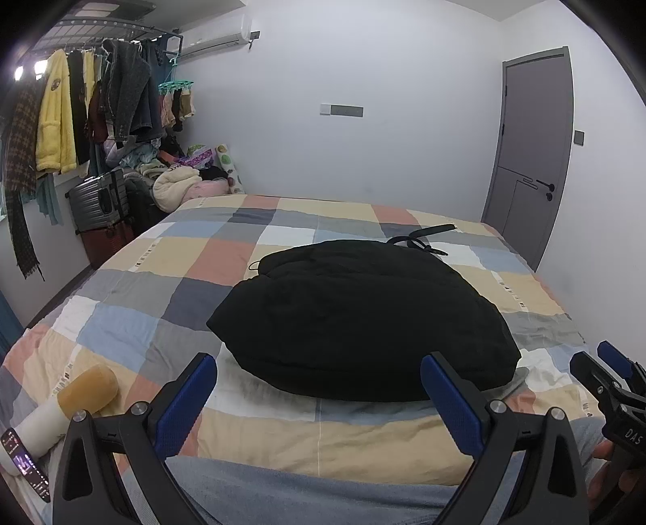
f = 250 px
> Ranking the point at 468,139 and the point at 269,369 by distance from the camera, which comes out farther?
The point at 468,139.
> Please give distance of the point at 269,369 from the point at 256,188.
209.4 cm.
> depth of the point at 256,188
209.6 cm.
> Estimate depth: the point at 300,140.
181.5 cm.
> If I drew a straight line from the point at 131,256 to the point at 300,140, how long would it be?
162.9 cm.
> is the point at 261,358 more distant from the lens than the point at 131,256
Nope.
